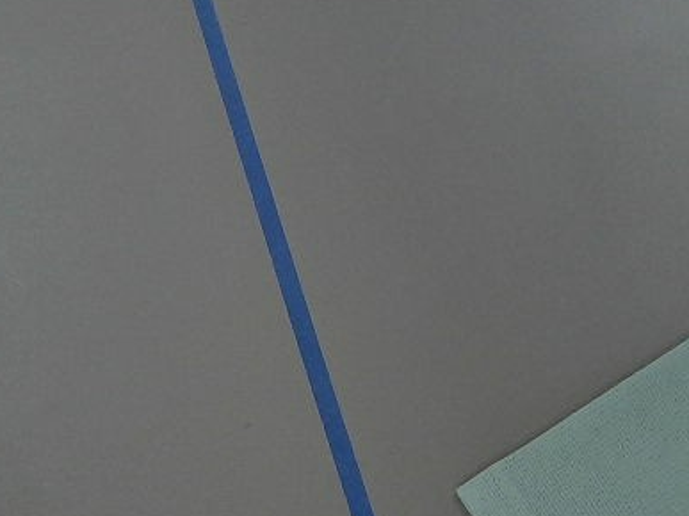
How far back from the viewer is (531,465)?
0.375 metres

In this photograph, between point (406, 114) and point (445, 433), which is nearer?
point (445, 433)

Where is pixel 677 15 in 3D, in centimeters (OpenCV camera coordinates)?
(17.7, -12.9, 43.6)

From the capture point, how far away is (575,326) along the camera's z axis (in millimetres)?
393

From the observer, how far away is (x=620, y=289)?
1.302ft

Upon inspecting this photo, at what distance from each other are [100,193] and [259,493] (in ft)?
0.573

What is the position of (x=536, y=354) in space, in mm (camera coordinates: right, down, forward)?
(92, 47, 391)

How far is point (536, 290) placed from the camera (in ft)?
1.314

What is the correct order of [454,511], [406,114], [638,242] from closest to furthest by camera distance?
[454,511] → [638,242] → [406,114]

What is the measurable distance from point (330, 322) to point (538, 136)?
14.4cm

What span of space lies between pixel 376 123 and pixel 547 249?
0.110m

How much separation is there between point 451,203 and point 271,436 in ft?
0.477

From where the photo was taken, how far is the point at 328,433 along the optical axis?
0.391 meters

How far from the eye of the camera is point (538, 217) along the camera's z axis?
411 millimetres

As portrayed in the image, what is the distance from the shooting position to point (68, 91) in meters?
0.457

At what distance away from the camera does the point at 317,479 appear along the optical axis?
1.262ft

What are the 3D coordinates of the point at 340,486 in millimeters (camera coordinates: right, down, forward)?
(-2, 107, 383)

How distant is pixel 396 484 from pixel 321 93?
205 millimetres

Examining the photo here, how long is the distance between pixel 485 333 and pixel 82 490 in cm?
20.5

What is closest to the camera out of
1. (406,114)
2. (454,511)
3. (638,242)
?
(454,511)

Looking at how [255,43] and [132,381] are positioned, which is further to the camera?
[255,43]

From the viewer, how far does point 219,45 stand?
1.499 feet

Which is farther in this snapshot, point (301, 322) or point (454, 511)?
point (301, 322)
